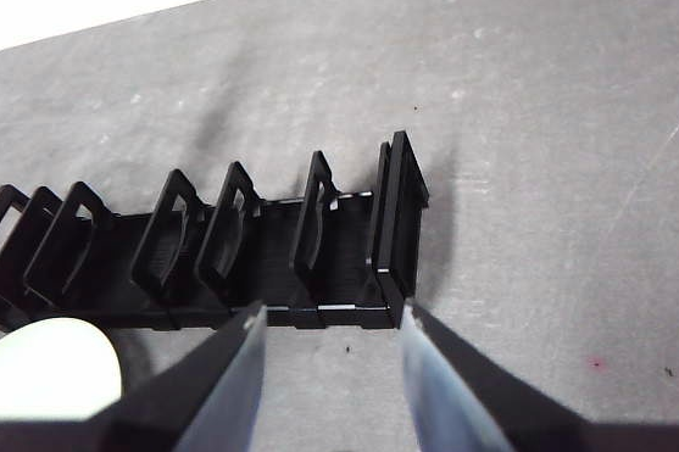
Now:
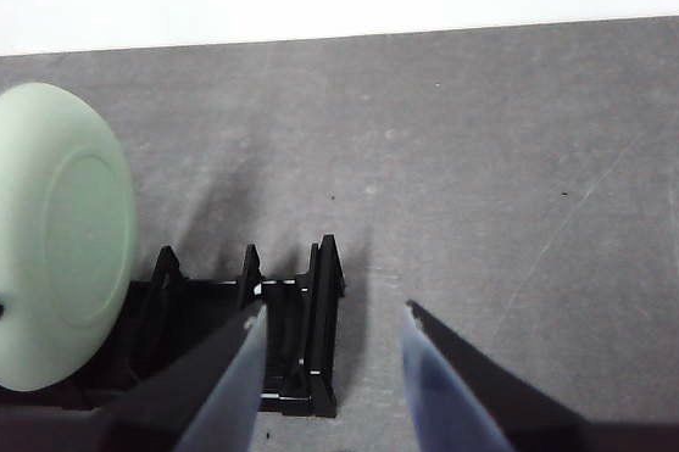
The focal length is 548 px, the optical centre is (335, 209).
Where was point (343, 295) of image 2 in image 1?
[426, 205]
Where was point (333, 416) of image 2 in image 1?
hidden
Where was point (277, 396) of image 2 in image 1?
[353, 307]
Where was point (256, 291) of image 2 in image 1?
[332, 207]
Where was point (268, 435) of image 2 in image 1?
[348, 349]
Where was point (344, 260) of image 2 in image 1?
[427, 168]
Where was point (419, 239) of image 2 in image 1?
[515, 138]
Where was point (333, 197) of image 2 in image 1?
[416, 107]
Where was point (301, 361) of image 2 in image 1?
[368, 259]
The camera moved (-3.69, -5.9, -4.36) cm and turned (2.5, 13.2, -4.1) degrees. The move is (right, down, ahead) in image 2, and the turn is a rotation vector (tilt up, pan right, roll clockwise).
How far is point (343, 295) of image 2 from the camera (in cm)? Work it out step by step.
Match in image 1: (426, 205)
Lens distortion: small
Without the rotation = (426, 205) rotated by (-2.5, -13.2, 4.1) degrees = (298, 231)
Parallax in y = 231 − 295 = -64 px
Pixels from centre = 231 − 209 = 22 px
Depth = (focal length × move down − pixels from centre × move ahead) ÷ parallax = (548 × (-5.9) − 22 × (-4.36)) ÷ (-64) = (-3233.2 − (-95.92)) ÷ (-64) = -3137.28 ÷ (-64) = 49.0 cm
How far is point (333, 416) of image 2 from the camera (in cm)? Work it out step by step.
Match in image 1: hidden, so can't triangulate
Depth by eye ≈ 42.1 cm
